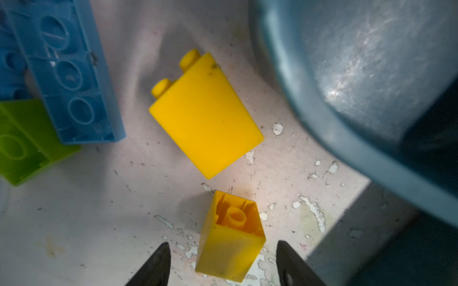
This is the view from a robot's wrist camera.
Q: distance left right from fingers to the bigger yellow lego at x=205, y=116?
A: 6 mm left.
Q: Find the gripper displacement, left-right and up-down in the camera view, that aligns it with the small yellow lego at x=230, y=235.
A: 5 mm right; 10 mm up.
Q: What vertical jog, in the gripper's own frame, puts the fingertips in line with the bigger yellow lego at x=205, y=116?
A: 72 mm up.
